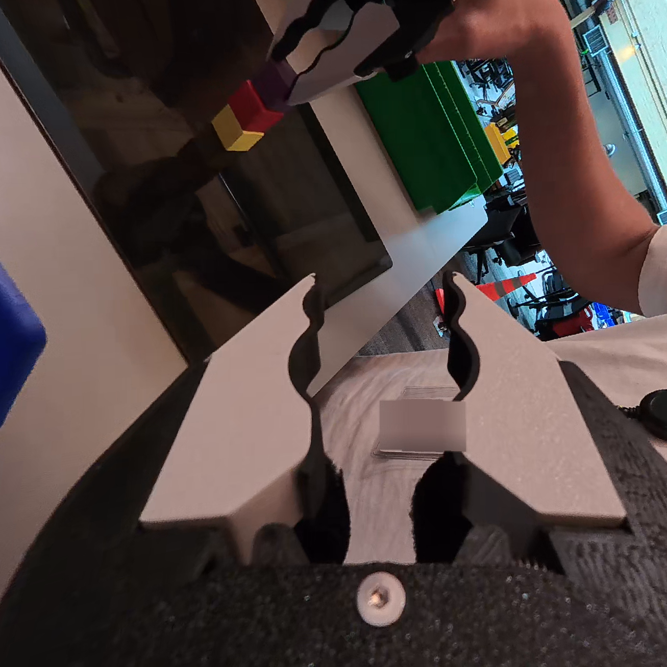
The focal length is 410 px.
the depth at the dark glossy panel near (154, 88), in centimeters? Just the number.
30.9
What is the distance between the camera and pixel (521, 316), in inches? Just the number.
171.7
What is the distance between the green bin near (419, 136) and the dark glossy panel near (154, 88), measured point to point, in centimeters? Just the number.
35.6
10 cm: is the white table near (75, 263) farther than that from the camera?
Yes
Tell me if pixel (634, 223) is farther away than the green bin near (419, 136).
No
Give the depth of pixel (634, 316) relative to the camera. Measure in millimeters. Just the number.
3618
